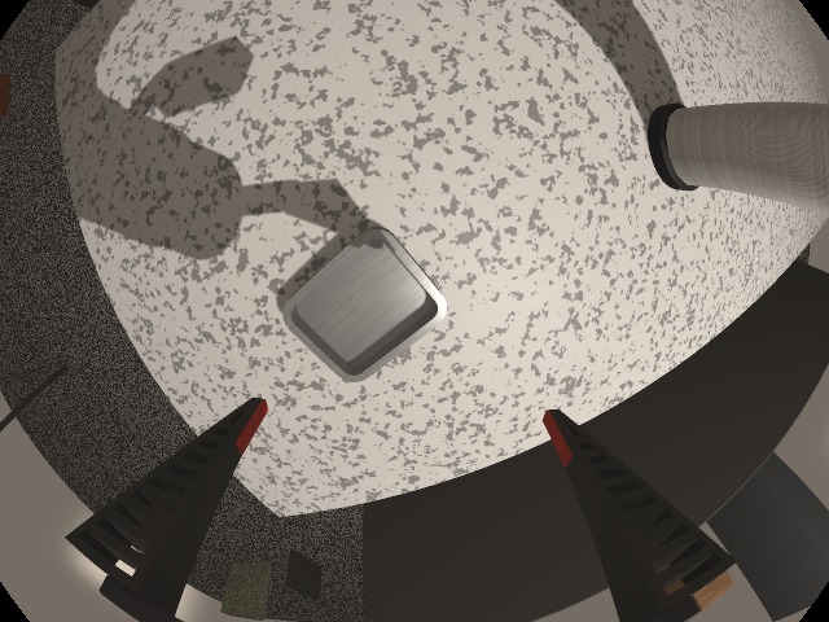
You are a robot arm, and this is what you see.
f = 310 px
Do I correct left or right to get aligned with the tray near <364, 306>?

Left

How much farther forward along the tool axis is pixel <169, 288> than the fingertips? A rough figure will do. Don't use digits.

Eleven centimetres

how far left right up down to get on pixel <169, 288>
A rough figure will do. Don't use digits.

Left twenty-one centimetres and up two centimetres

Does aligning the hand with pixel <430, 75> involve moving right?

Yes

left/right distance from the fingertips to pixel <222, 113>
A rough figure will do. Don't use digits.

Left fourteen centimetres

